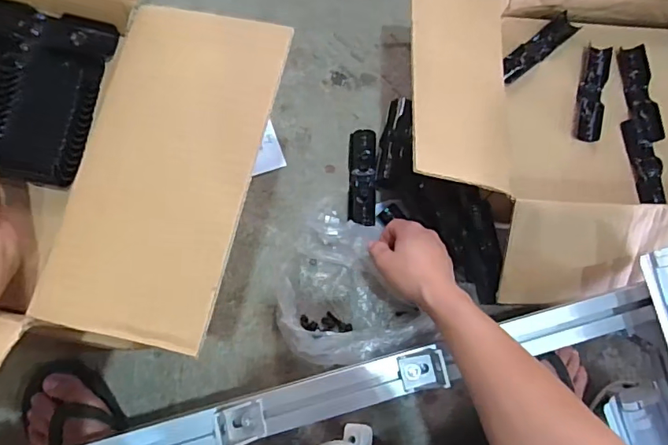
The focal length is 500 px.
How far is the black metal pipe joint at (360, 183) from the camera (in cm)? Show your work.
Edge pixels: (363, 129), (361, 225)
Actual size ~ 12.9 cm
Size in the image = sqrt((363 - 361)**2 + (225 - 129)**2) = 96 px
Distance from the camera = focal length * actual size / size in the image = 500 * 12.9 / 96 = 67.2 cm
